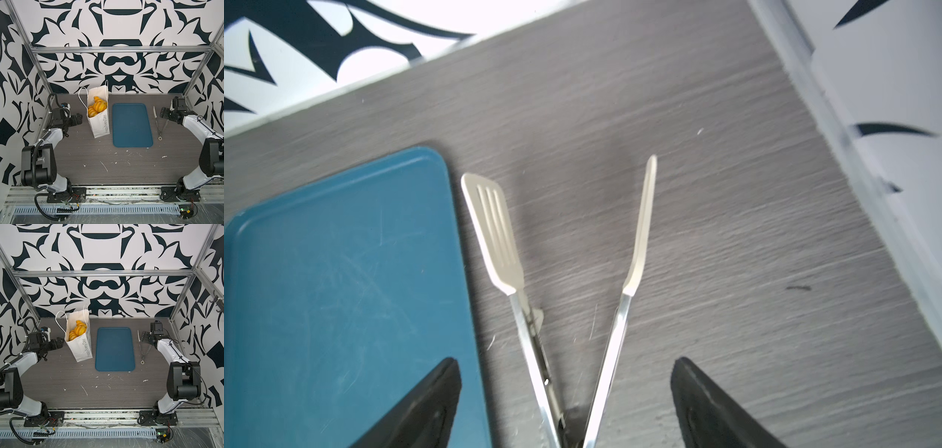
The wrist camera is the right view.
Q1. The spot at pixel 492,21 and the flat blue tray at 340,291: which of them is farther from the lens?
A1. the spot at pixel 492,21

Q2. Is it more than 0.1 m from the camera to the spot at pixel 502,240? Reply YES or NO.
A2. YES

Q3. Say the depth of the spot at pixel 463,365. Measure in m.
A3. approximately 0.218 m

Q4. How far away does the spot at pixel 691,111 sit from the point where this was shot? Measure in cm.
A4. approximately 24.9 cm

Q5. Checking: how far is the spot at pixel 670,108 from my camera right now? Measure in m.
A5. approximately 0.253 m

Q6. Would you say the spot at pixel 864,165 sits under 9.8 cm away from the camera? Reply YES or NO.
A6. NO

